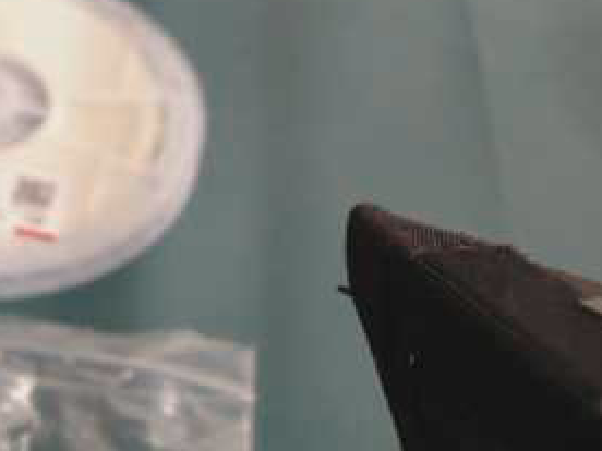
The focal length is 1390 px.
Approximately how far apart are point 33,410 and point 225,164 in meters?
0.119

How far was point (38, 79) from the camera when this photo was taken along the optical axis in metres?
0.461

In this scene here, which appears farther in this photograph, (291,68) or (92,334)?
(291,68)

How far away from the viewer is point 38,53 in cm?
46.9

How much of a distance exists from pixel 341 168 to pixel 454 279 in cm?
35.1

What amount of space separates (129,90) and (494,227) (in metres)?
0.131

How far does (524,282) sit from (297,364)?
297 mm

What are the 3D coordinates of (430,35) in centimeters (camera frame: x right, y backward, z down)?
(4.9, -53.5, -7.3)

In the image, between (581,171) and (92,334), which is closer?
(92,334)

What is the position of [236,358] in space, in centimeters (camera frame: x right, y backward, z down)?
(-1.9, -40.9, 3.9)

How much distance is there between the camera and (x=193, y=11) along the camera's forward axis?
20.07 inches

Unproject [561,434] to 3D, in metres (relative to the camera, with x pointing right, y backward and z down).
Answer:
(0.018, -0.097, 0.014)

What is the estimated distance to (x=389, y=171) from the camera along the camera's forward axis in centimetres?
47.9

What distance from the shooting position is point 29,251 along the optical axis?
0.411 m

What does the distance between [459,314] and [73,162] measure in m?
0.332

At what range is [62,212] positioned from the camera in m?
0.425

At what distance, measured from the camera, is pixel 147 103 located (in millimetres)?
465

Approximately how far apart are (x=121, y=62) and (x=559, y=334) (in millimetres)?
385

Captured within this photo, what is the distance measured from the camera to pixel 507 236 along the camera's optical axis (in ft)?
1.552

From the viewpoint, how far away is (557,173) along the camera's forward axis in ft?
1.641
